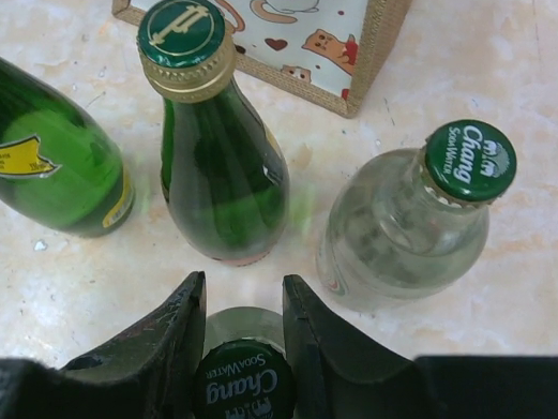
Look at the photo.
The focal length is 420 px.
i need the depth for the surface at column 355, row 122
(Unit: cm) About 32.0 cm.
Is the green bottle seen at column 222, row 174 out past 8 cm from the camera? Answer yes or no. Yes.
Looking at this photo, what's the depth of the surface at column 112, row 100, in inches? About 12.8 in.
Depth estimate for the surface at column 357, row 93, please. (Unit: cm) About 30.5 cm.
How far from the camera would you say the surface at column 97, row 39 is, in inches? About 13.5 in.
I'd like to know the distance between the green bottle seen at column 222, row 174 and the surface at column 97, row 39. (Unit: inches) About 9.7 in.
